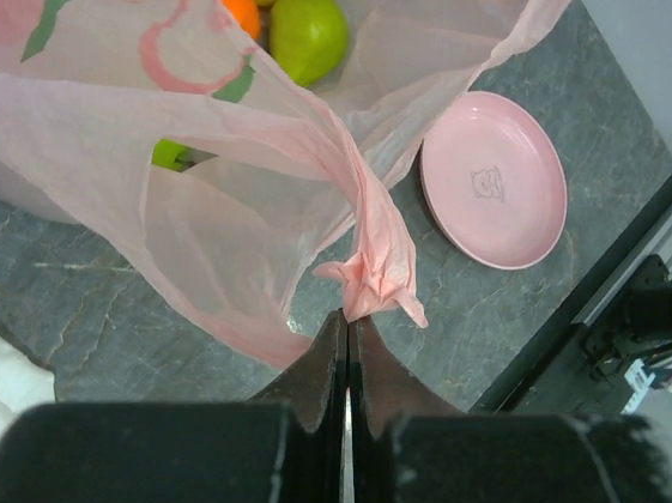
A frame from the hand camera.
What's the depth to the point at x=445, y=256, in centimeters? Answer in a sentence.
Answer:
Seen from the camera, the point at x=445, y=256 lies at a depth of 48.6 centimeters.
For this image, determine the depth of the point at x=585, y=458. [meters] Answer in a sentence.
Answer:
The point at x=585, y=458 has a depth from the camera of 0.030 meters.
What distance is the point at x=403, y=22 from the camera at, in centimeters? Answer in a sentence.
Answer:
Looking through the camera, the point at x=403, y=22 is about 37.4 centimeters away.
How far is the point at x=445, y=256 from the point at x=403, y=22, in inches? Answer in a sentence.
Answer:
The point at x=445, y=256 and the point at x=403, y=22 sit about 9.0 inches from each other.
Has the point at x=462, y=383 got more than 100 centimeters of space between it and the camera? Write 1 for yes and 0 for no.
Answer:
0
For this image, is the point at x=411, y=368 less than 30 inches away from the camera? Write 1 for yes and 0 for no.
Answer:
1
